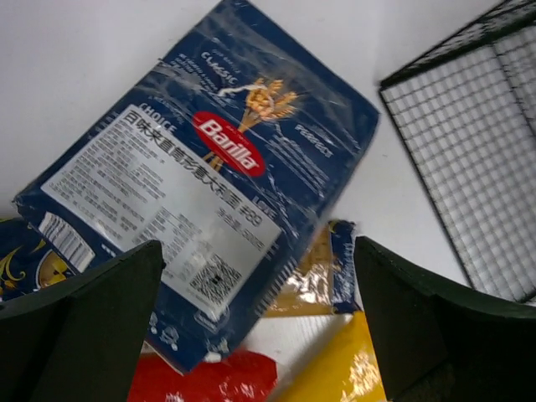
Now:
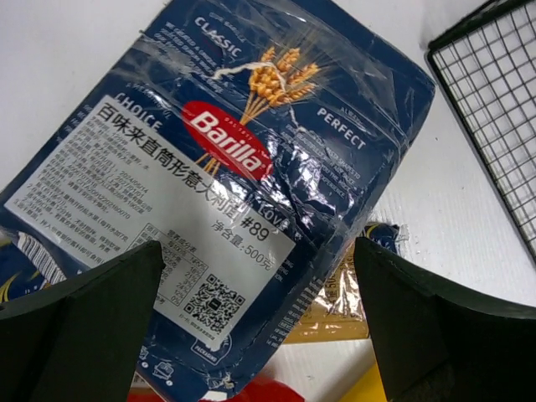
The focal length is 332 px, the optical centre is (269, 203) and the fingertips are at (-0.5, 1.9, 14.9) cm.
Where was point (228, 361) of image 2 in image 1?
[224, 329]
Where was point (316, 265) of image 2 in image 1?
[294, 247]
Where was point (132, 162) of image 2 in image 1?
[151, 157]
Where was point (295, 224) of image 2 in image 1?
[281, 213]
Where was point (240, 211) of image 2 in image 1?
[239, 200]
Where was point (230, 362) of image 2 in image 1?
[226, 329]
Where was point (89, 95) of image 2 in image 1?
[116, 104]
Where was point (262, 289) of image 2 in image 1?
[256, 267]
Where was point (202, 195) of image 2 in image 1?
[208, 186]
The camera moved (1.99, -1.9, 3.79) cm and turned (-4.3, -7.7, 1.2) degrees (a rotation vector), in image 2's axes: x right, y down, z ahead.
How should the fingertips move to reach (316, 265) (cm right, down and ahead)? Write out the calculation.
In image 1: (294, 247)
Lens distortion: small
With the camera's turn undone = (294, 247) rotated by (4.3, 7.7, -1.2) degrees = (340, 221)
Disparity in y = 221 − 265 = -44 px
Pixels from centre = 221 − 203 = 18 px
Depth = (focal length × move down − pixels from centre × move ahead) / disparity = (332 × (-1.9) − 18 × 3.79) / (-44) = (-630.8 − 68.22) / (-44) = -699.02 / (-44) = 15.9 cm
Right of the camera = (x − centre x) × depth / focal length = (316 − 269) × 15.9 / 332 = 2.3 cm
Down from the camera = (y − centre y) × depth / focal length = (265 − 203) × 15.9 / 332 = 3.0 cm
Offset = (right, down, depth) − fingertips = (2.3, 3.0, 15.9) − (-0.5, 1.9, 14.9) = (2.8, 1.1, 1.0) cm
Between the fingers? maybe
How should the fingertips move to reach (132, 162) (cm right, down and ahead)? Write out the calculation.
In image 1: (151, 157)
Lens distortion: small
With the camera's turn undone = (151, 157) rotated by (4.3, 7.7, -1.2) degrees = (197, 135)
Disparity in x = 197 − 132 = 65 px
Pixels from centre = 197 − 269 = -72 px
Depth = (focal length × move right − pixels from centre × move ahead) / disparity = (332 × 1.99 − (-72) × 3.79) / 65 = (660.68 − (-272.88)) / 65 = 933.56 / 65 = 14.4 cm
Right of the camera = (x − centre x) × depth / focal length = (132 − 269) × 14.4 / 332 = -5.9 cm
Down from the camera = (y − centre y) × depth / focal length = (162 − 203) × 14.4 / 332 = -1.8 cm
Offset = (right, down, depth) − fingertips = (-5.9, -1.8, 14.4) − (-0.5, 1.9, 14.9) = (-5.4, -3.7, -0.5) cm
Between the fingers? no
